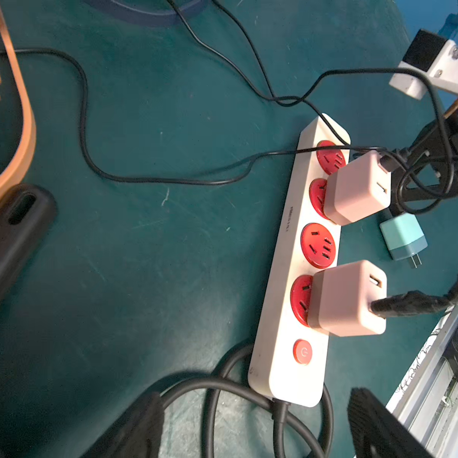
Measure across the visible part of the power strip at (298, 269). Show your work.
True size ≈ 18.7 cm
Opposite edges: (282, 400), (314, 152)
Size in pixels = √((314 − 282)² + (400 − 152)²) = 250 px
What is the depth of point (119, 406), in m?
0.15
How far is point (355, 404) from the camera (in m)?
0.09
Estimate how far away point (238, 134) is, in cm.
22.9
